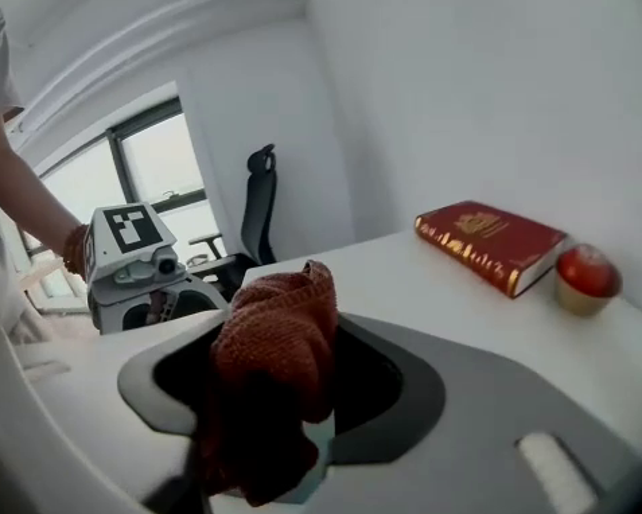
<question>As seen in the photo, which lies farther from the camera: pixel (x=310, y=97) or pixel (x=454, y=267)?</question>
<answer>pixel (x=310, y=97)</answer>
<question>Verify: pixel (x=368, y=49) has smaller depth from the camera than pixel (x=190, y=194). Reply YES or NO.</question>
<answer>YES</answer>
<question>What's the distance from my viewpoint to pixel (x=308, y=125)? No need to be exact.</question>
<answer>1223 mm</answer>
